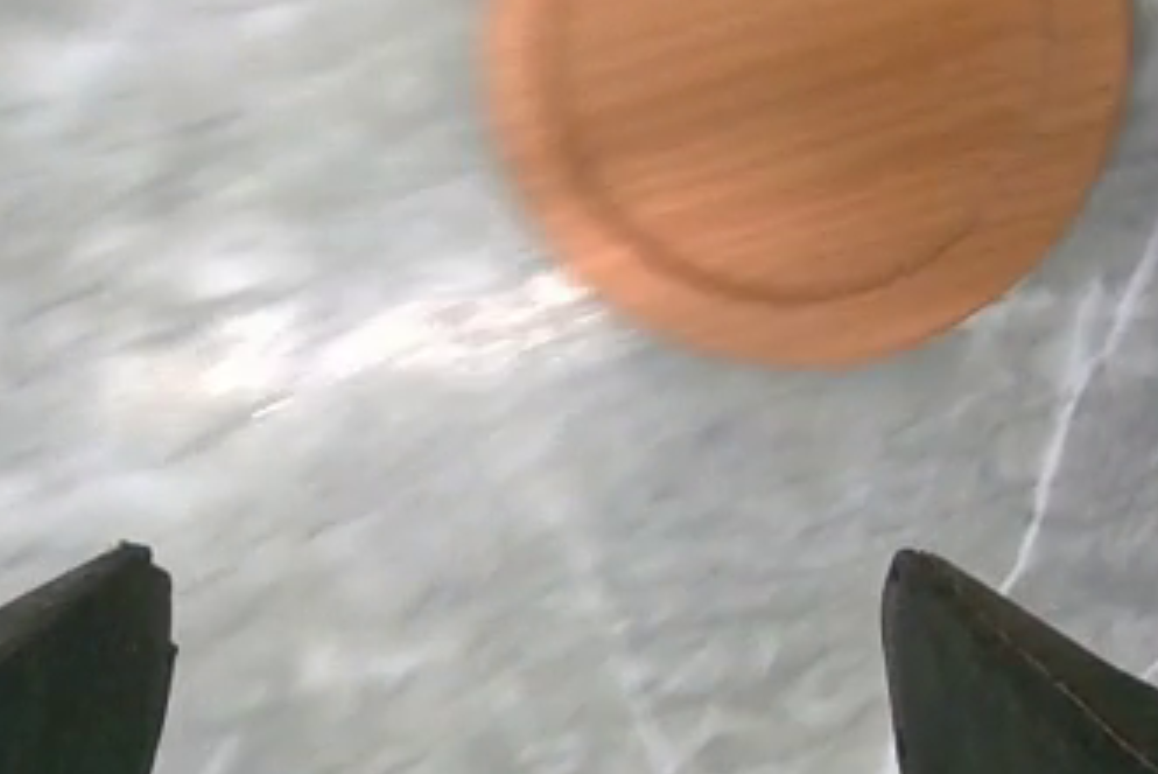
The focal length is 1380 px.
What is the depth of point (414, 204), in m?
0.217
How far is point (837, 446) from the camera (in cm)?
22.0
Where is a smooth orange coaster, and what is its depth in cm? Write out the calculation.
Location: (806, 64)
Edges: (488, 38), (1128, 38)
Size in the image = 1128 - 488 = 640 px
True size: about 8.8 cm
Distance = focal length * true size / size in the image = 1380 * 8.8 / 640 = 19.0 cm
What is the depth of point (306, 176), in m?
0.219
